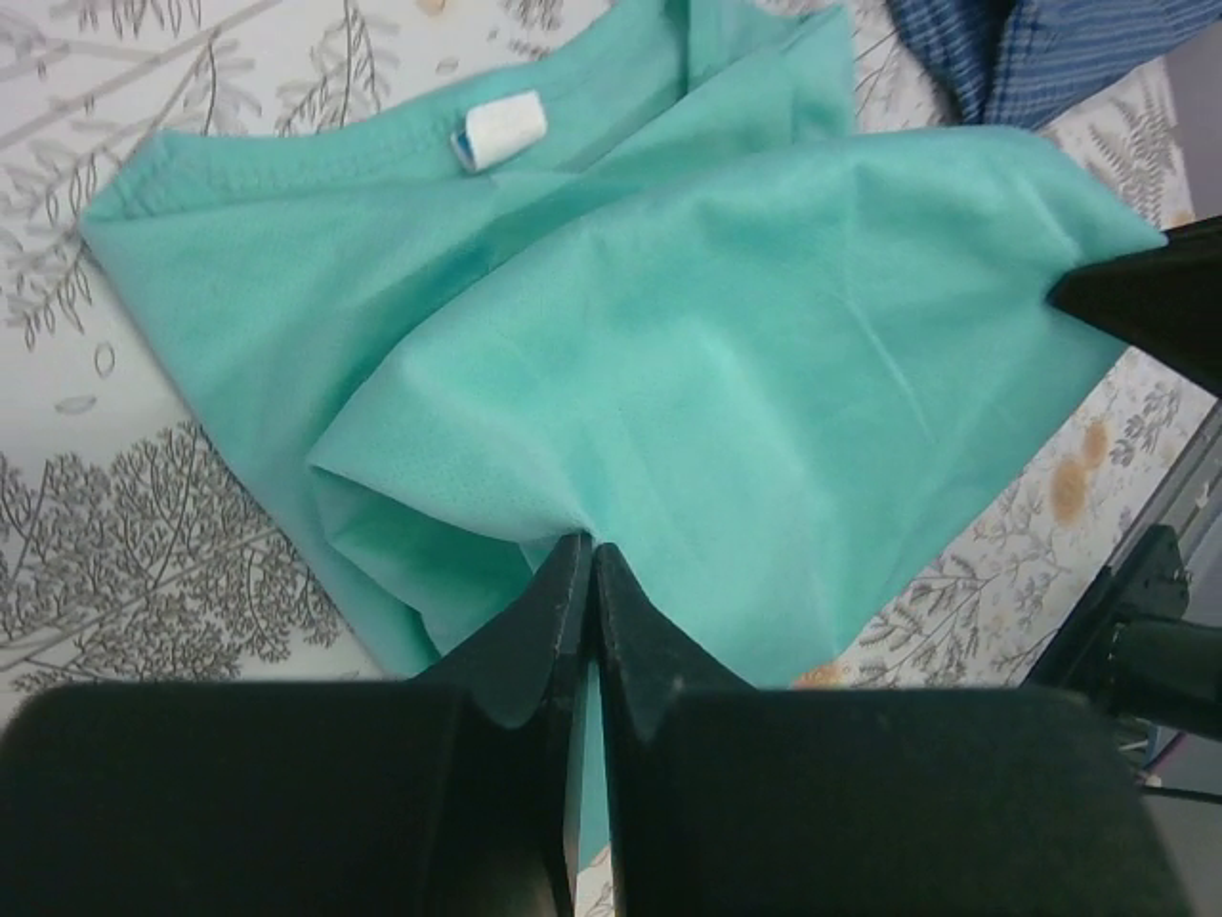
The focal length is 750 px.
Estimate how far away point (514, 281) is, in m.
0.172
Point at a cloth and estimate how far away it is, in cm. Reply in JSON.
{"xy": [728, 335], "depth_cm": 20.3}
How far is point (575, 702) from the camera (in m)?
0.077
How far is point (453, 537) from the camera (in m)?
0.186
